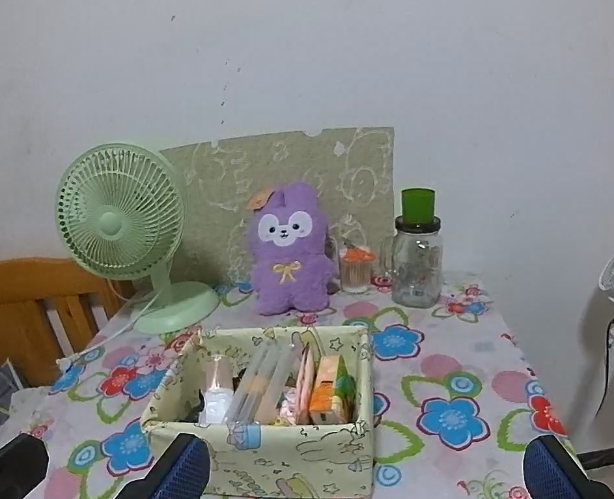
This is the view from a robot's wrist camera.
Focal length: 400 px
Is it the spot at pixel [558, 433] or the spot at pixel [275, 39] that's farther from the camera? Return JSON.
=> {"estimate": "spot at pixel [275, 39]"}
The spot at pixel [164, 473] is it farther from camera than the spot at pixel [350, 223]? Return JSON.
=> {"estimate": false}
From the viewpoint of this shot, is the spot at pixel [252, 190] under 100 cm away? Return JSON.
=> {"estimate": true}
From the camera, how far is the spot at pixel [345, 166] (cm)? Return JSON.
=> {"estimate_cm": 70.5}
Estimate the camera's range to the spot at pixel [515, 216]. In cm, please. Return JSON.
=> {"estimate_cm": 69.2}
